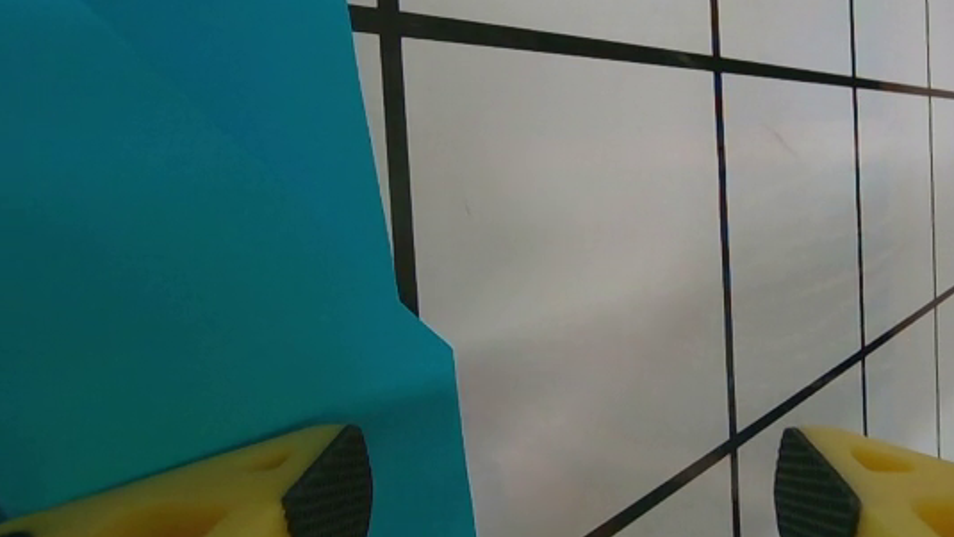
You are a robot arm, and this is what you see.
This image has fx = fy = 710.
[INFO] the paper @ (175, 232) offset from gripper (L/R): left 4.5 centimeters
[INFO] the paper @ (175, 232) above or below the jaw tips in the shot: above
